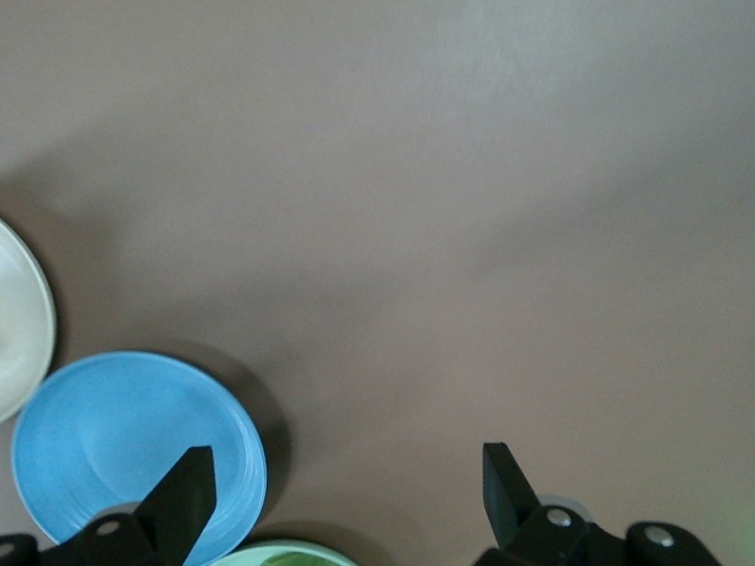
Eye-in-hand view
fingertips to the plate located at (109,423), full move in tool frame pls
20.7 centimeters left / 7.6 centimeters down / 19.7 centimeters forward.
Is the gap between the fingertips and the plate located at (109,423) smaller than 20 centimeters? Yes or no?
No.
